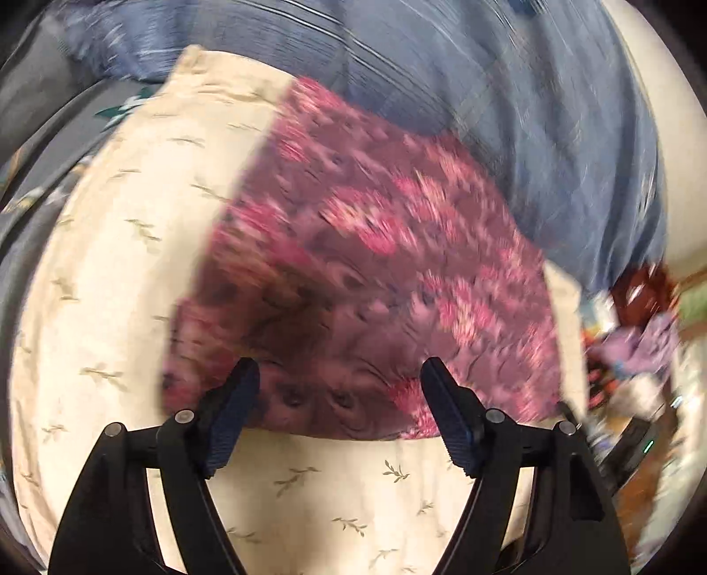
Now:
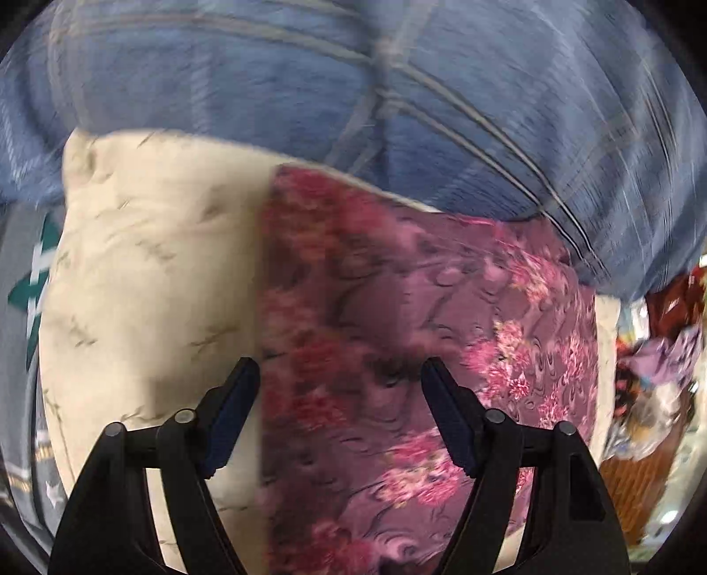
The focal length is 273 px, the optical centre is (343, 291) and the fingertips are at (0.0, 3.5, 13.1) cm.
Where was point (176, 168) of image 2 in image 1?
[246, 70]
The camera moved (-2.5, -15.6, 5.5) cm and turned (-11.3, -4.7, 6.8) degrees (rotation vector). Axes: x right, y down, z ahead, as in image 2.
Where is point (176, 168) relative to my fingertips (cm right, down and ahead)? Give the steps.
In image 1: (246, 70)
Lens distortion: too large to triangulate
Depth ≈ 12.0 cm
Right of the camera ≈ -9.3 cm
Down from the camera ≈ -6.8 cm
Offset = (right, down, depth) - fingertips = (-9.3, -6.8, 12.0) - (0.0, 3.5, 13.1) = (-9.3, -10.3, -1.1) cm
Between the fingers? no
